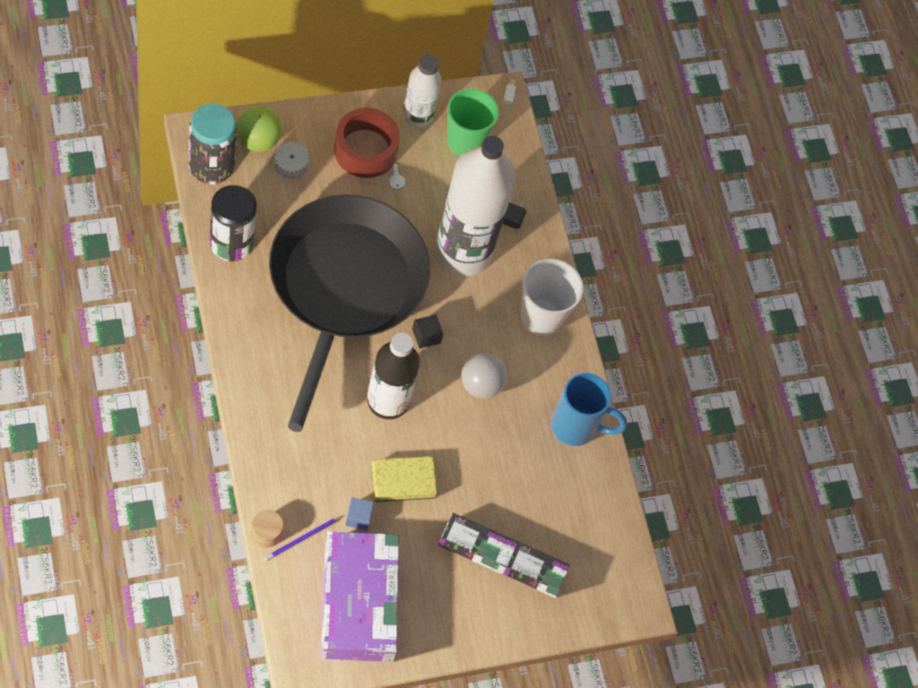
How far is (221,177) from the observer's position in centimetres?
306.5

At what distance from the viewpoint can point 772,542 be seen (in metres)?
3.621

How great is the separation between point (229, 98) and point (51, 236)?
467 mm

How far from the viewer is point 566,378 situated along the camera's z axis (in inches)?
118.73

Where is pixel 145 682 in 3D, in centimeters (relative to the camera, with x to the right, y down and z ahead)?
(-52.1, 56.2, 336.5)

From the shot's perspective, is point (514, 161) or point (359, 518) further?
point (514, 161)

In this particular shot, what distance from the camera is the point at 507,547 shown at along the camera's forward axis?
112.20 inches

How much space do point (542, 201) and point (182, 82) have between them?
68.7 cm

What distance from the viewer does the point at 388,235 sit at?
3072mm

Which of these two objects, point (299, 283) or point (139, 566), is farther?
point (139, 566)

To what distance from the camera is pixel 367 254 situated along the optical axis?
305.8 centimetres

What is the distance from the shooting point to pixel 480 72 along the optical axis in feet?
13.043

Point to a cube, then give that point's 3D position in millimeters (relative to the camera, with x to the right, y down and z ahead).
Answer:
[359, 513], at (-140, 239, 2845)

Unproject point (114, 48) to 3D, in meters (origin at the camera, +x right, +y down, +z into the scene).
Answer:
(-0.662, -0.567, 3.890)

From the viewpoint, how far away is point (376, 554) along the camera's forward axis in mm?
2802

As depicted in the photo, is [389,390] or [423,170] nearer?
[389,390]

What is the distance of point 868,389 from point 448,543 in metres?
1.229

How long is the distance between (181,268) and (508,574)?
44.28 inches
